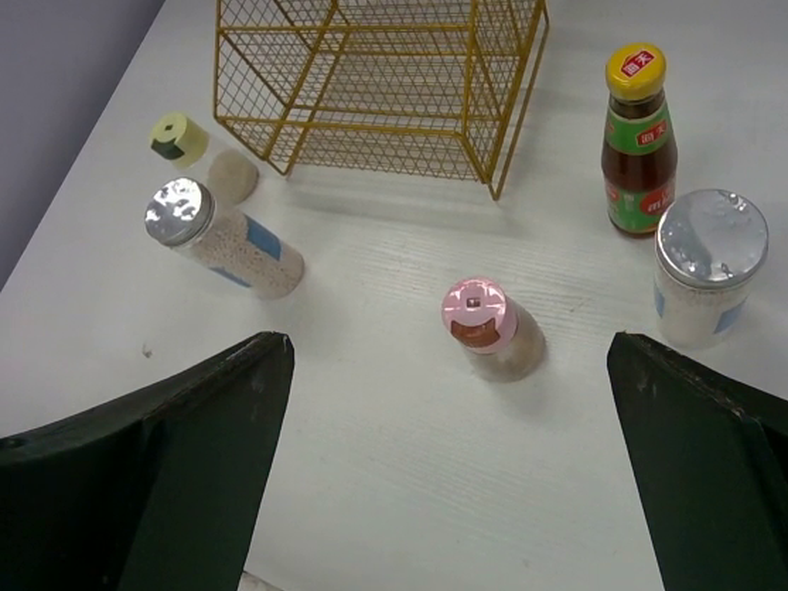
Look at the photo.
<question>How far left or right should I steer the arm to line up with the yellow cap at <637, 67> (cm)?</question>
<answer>right: 10.5</answer>
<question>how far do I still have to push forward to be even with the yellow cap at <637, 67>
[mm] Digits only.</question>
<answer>207</answer>
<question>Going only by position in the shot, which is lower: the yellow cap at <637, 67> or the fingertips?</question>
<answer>the fingertips</answer>
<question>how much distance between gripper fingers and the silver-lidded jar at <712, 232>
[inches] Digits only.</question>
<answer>8.5</answer>
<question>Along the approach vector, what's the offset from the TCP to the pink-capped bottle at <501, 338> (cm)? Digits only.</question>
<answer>13.1</answer>
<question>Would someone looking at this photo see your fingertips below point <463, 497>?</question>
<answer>no</answer>
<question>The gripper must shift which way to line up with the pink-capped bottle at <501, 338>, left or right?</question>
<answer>right</answer>
